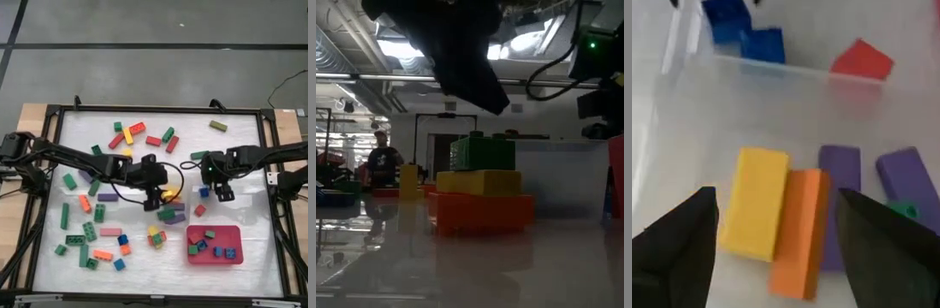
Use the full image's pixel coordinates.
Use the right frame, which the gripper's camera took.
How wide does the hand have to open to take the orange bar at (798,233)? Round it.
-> 0.03 metres.
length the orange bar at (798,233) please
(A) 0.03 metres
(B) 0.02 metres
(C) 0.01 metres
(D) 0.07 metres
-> (D) 0.07 metres
